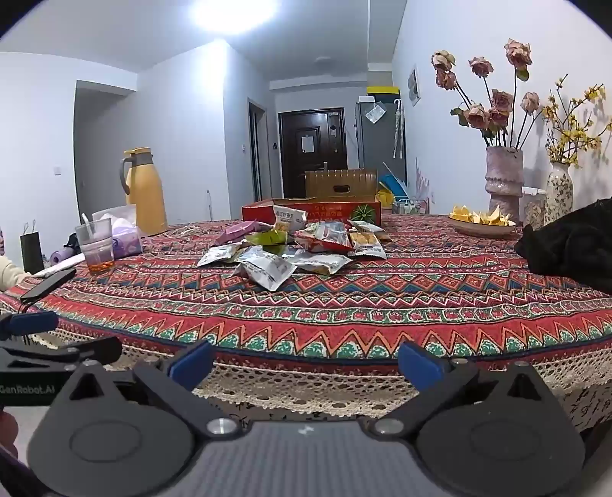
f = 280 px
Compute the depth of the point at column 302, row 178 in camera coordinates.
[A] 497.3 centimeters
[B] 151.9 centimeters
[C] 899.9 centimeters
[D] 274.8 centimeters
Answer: A
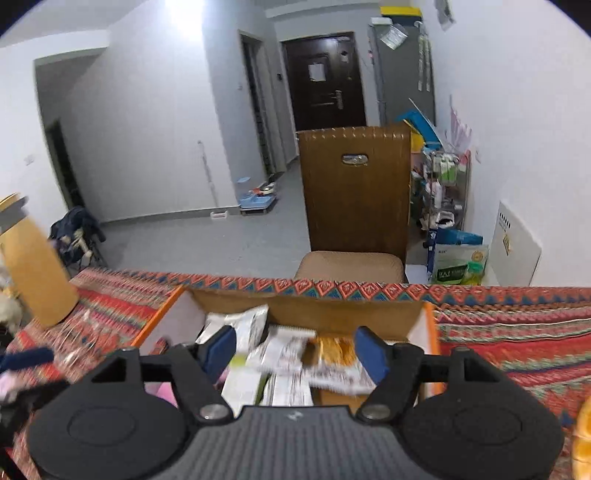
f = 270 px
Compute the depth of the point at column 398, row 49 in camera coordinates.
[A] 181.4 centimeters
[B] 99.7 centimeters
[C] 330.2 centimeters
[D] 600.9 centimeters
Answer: A
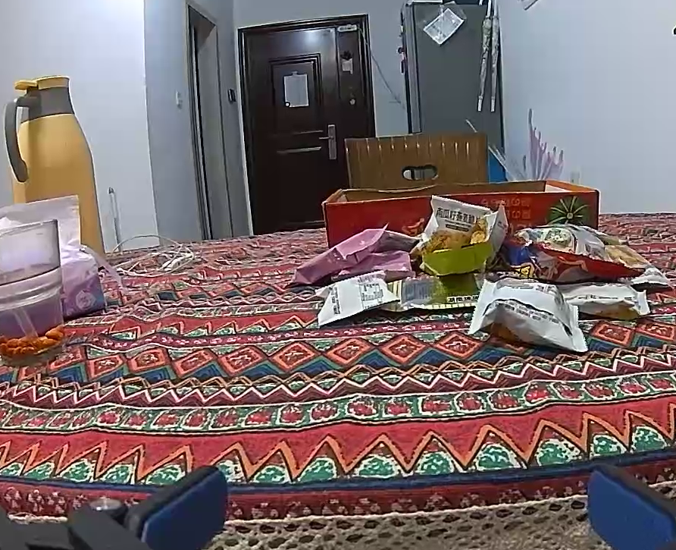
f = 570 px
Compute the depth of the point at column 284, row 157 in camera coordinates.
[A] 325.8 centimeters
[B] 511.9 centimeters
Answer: B
